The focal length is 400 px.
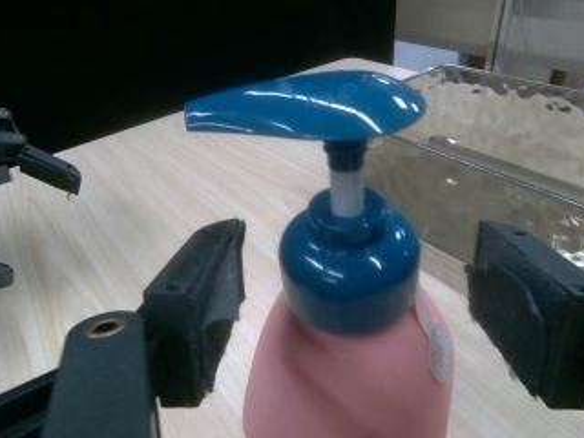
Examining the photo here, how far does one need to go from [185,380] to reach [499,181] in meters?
0.199

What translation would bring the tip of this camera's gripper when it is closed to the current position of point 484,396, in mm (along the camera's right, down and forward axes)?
(80, 83, 81)

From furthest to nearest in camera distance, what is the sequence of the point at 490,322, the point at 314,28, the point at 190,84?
1. the point at 314,28
2. the point at 190,84
3. the point at 490,322

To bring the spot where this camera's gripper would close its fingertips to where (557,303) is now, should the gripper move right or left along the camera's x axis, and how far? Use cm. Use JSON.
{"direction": "right", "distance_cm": 2.8}

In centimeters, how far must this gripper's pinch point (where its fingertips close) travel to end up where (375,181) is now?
19.5

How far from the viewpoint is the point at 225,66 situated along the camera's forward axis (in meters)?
1.177

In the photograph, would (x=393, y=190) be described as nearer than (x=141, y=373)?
No

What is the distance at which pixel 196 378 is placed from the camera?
0.071 metres

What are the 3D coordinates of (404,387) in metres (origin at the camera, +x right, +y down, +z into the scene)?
(0.030, 0.045, 0.104)

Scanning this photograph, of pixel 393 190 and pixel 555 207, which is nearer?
pixel 555 207

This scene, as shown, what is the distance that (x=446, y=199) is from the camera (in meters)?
0.249

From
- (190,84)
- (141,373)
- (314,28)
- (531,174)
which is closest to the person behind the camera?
(141,373)

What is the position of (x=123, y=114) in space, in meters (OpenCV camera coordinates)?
(-0.407, -0.255, 0.990)

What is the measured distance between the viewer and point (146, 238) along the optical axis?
0.334m

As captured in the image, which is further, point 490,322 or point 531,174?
point 531,174

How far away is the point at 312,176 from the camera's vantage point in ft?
1.251

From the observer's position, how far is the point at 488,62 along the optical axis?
1.647 m

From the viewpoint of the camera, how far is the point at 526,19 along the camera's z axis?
1.473 metres

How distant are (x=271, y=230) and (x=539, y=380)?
0.261 m

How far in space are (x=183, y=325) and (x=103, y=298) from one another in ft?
0.812

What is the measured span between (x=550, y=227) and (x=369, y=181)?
0.437ft

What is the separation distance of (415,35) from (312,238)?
2089 millimetres

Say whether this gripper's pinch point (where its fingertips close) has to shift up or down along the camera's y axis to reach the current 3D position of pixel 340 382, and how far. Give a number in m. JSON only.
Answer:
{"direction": "down", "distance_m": 0.037}

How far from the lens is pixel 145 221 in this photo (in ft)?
1.161

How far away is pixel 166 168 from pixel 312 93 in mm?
379

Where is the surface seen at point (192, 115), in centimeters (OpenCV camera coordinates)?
(-2.0, -2.1, 8.3)

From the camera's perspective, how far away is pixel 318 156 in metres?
0.413
